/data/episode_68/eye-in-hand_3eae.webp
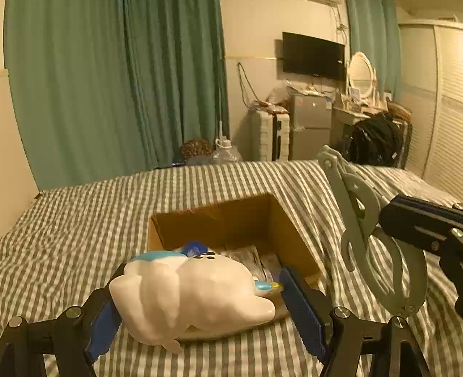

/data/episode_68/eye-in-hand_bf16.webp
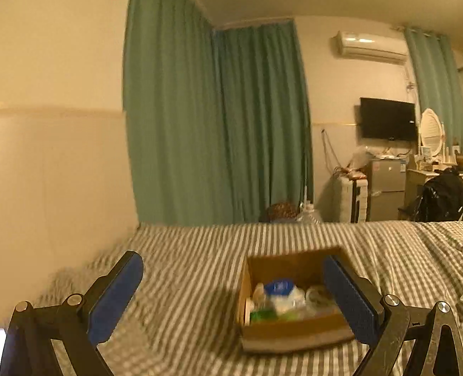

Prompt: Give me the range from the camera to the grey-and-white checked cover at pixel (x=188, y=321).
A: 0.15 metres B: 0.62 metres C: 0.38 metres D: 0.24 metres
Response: C

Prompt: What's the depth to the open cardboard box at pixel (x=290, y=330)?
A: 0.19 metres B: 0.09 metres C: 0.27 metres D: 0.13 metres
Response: C

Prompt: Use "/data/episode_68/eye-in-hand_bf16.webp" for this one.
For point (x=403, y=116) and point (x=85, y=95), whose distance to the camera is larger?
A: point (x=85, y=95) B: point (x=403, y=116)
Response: B

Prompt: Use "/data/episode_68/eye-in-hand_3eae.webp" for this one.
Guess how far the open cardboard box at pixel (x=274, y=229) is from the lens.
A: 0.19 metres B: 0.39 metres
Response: B

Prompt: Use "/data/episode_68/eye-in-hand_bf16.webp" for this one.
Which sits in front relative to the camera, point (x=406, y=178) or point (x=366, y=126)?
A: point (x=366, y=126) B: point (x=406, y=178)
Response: B

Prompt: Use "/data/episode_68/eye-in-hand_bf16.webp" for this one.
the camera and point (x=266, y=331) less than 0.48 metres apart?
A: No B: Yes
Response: B

